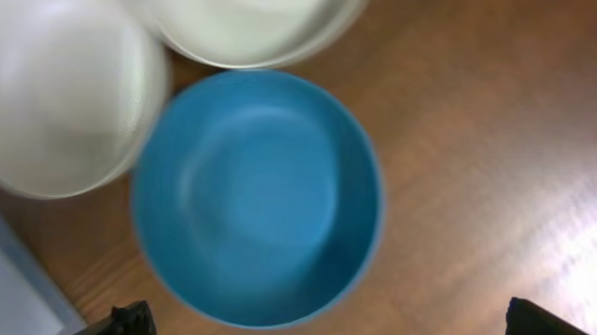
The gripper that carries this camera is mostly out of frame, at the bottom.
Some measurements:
Prompt: If we only count the gripper's forward direction, how far is the bowl seen at [258, 200] from the fingertips?
Response: 21.4 cm

Prompt: Does reaching the bowl seen at [258, 200] mean moving the hand left or right?
Response: left

